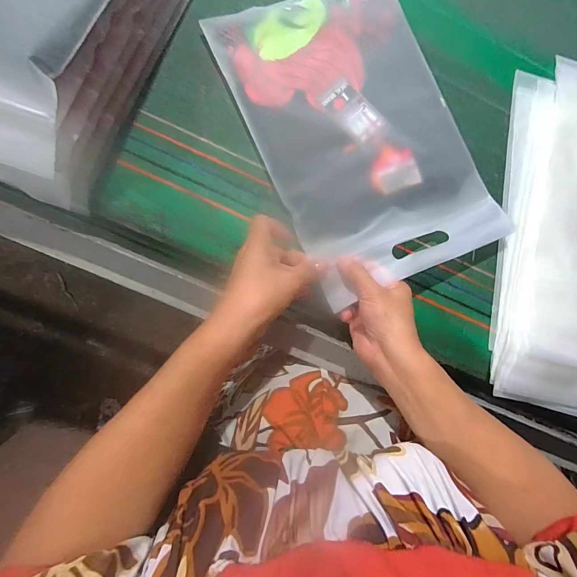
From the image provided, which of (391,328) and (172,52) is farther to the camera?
(172,52)

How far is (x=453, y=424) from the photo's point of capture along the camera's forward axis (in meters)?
0.279

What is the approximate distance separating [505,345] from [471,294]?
71 millimetres

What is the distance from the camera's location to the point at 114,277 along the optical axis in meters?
0.373

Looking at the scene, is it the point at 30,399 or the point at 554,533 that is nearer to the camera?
the point at 554,533

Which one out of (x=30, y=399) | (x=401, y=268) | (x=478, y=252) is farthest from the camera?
(x=30, y=399)

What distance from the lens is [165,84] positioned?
0.372 m

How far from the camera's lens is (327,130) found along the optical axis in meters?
0.362

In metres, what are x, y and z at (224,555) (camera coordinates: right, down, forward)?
(-0.039, 0.164, 0.218)

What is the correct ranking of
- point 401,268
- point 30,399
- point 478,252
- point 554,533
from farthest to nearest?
point 30,399, point 478,252, point 401,268, point 554,533

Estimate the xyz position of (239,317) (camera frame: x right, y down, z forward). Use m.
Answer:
(-0.038, 0.022, 0.270)

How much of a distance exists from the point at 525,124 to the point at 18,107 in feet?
1.786

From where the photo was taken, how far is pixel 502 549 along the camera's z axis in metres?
0.207

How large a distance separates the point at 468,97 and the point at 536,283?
25.9 centimetres

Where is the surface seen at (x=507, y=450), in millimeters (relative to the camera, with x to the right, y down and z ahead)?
(183, 134, 266)

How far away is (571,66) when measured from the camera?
390mm

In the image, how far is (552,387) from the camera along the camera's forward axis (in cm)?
38.1

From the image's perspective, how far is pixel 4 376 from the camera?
1.114 meters

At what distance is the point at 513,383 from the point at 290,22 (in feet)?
1.653

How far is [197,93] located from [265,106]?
0.082 m

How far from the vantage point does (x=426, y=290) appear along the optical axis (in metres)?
0.387

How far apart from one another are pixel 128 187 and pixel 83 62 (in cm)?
11.6

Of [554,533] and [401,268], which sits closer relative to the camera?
[554,533]
